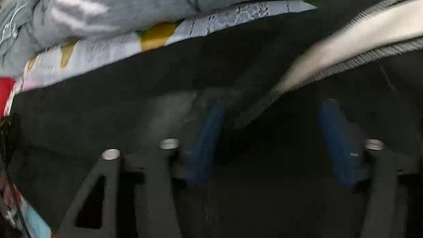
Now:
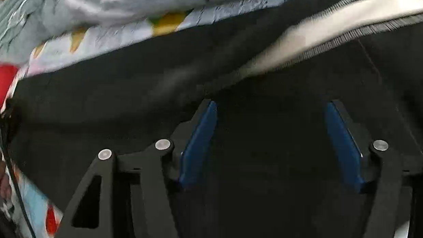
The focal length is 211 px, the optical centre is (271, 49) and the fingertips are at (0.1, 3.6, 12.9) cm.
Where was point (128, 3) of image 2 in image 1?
[111, 16]
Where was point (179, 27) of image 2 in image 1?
[169, 40]
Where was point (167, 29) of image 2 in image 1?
[156, 43]
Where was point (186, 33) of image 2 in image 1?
[176, 49]
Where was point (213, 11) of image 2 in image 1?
[205, 21]
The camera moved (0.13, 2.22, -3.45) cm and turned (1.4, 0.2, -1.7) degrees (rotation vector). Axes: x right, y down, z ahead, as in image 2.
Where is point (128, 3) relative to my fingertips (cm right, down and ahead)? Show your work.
In image 1: (111, 16)
Lens distortion: too large to triangulate
Depth ≈ 23.8 cm
Right of the camera ≈ -19.9 cm
Down from the camera ≈ -6.5 cm
From the fingertips = (right, down, depth) - fingertips = (-19.9, -6.5, 23.8) - (0.1, 3.6, 12.9) = (-20.0, -10.1, 10.9) cm
Between the fingers? no
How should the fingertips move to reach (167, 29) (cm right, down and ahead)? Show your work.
In image 1: (156, 43)
Lens distortion: large, but it mostly cancels out here
With the camera's turn undone = (156, 43) rotated by (-1.4, -0.2, 1.7) degrees = (155, 45)
Disparity in y = 45 - 29 = 16 px
Pixels from centre = 45 - 49 = -4 px
Depth = (focal length × move down - pixels from centre × move ahead) / disparity = (211 × 2.22 - (-4) × (-3.45)) / 16 = (468.42 - 13.8) / 16 = 454.62 / 16 = 28.4 cm
Right of the camera ≈ -15.4 cm
Down from the camera ≈ -2.9 cm
From the fingertips = (right, down, depth) - fingertips = (-15.4, -2.9, 28.4) - (0.1, 3.6, 12.9) = (-15.5, -6.5, 15.5) cm
Between the fingers? no
